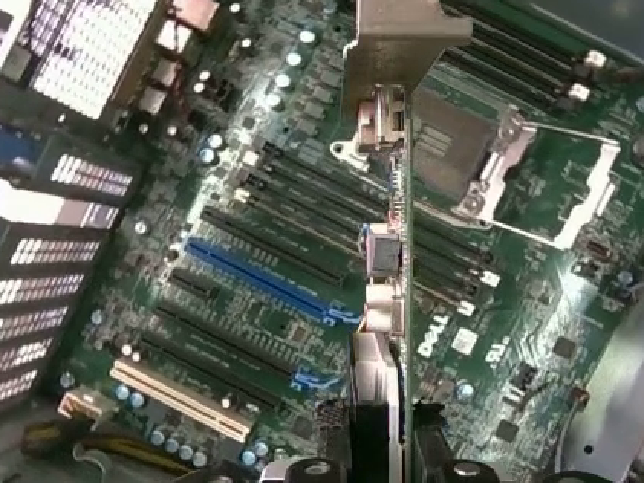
What distance is point [6, 265] from the camera at?
[A] 41.5 centimetres
[B] 26.2 centimetres

[B]

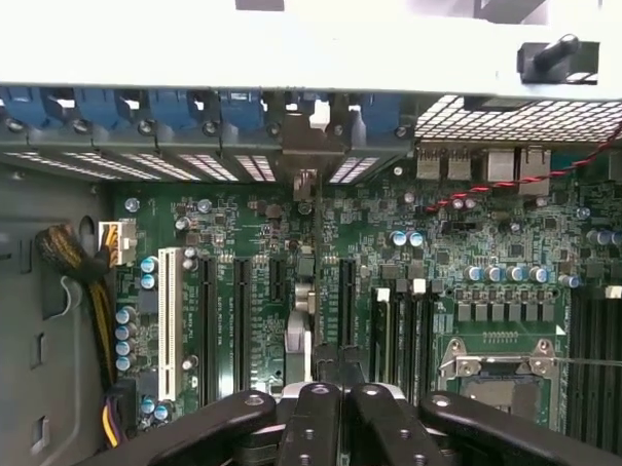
What distance is point [458, 144] from the camera at?
[A] 21.1 centimetres
[B] 36.0 centimetres

[A]

